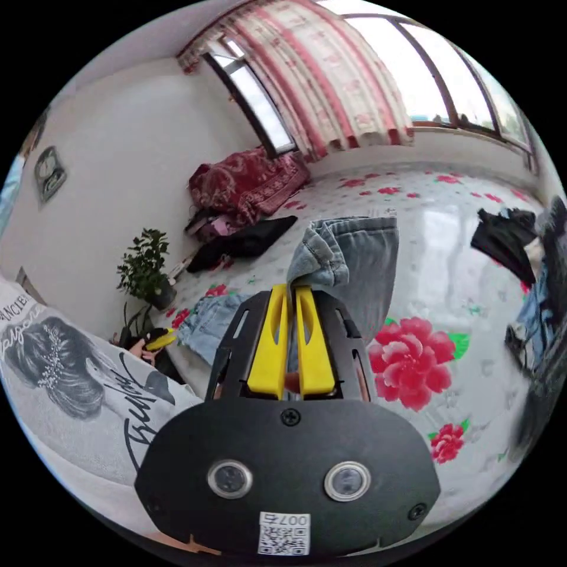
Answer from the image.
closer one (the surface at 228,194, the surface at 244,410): surface at 244,410
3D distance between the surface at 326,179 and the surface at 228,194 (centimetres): 108.4
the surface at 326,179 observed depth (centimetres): 152.3
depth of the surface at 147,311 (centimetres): 114.2
